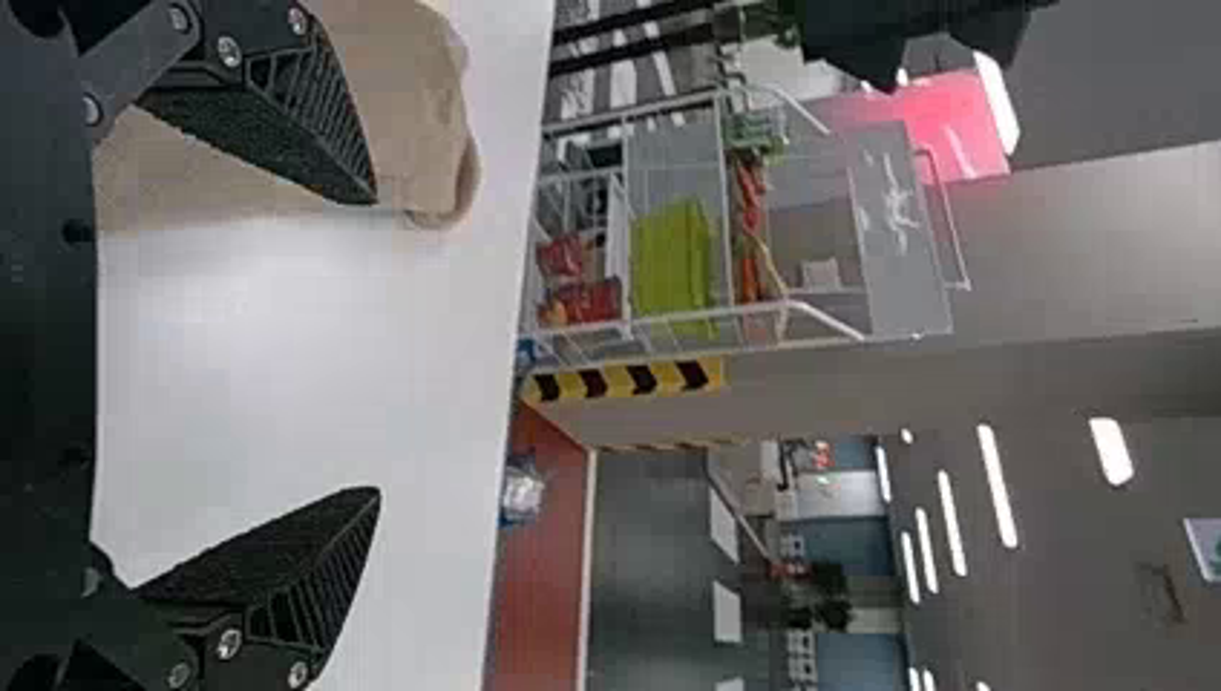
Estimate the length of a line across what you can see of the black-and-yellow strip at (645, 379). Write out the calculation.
True span ≈ 77.7 cm
Edge pixels: (525, 389), (723, 373)
Span in the image = √((723 − 525)² + (389 − 373)²) = 199 px
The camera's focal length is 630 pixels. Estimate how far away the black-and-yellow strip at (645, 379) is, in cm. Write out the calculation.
Depth = focal length × true span ÷ span in the image = 630 × 77.7 ÷ 199 = 246.0 cm
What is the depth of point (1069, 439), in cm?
405.7
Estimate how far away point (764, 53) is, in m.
9.438
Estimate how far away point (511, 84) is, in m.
0.662
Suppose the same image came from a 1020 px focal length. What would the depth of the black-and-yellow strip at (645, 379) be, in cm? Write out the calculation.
Depth = focal length × true span ÷ span in the image = 1020 × 77.7 ÷ 199 = 398.3 cm
